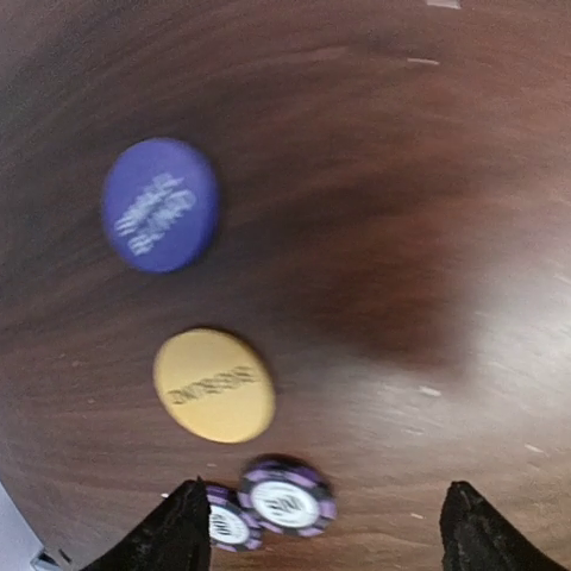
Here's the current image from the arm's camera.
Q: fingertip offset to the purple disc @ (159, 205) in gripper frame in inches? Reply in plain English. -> Head 2.3 inches to the left, 2.5 inches up and 2.6 inches forward.
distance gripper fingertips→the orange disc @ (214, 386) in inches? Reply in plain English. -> 2.7 inches away.
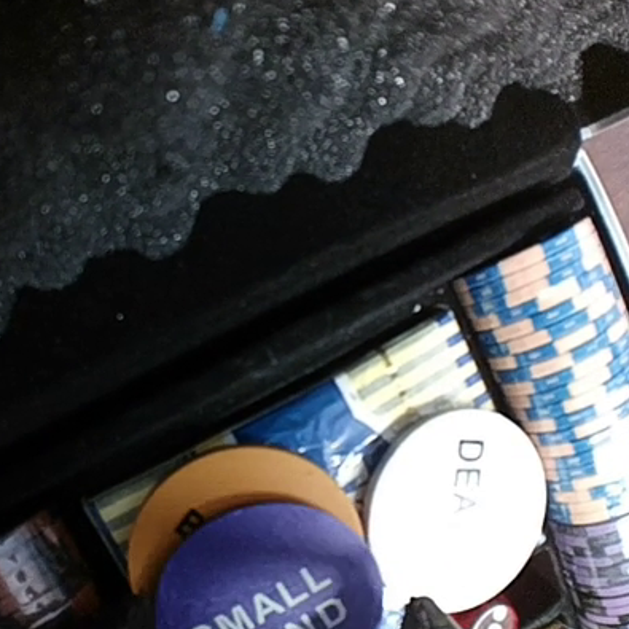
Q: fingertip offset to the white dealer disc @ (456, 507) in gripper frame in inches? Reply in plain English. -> Head 1.6 inches to the right, 0.3 inches up and 1.0 inches forward.
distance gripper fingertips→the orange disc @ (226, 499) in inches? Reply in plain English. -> 1.0 inches away.
